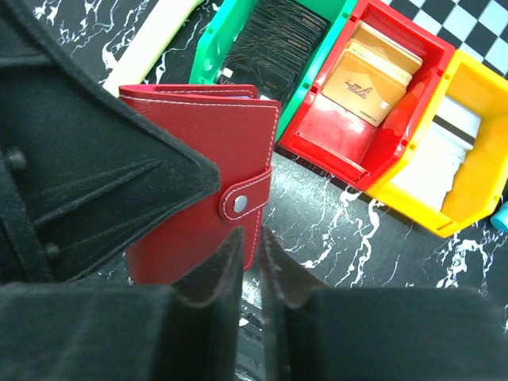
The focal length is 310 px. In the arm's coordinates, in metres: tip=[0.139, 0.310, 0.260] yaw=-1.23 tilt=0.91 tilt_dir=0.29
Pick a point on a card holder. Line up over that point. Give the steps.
Card holder: pixel (226, 147)
Going straight down, the gripper lands at: (248, 230)
Error right in the picture ≈ -0.012 m
Error up in the picture ≈ 0.040 m
Picture right, in the arm's axes = (cos(yaw), sin(yaw)) = (cos(-1.23), sin(-1.23)) = (0.334, -0.942)
Picture up, in the arm's axes = (-sin(yaw), cos(yaw)) = (0.942, 0.334)
Move = error right × picture right + error up × picture up = -0.012 × (0.334, -0.942) + 0.040 × (0.942, 0.334) = (0.034, 0.025) m
Goal = tip + move = (0.139, 0.310) + (0.034, 0.025) = (0.173, 0.335) m
Distance to move = √(0.034² + 0.025²) = 0.042 m
Lined up already (within 0.02 m)? 0.042 ≥ 0.02, so no
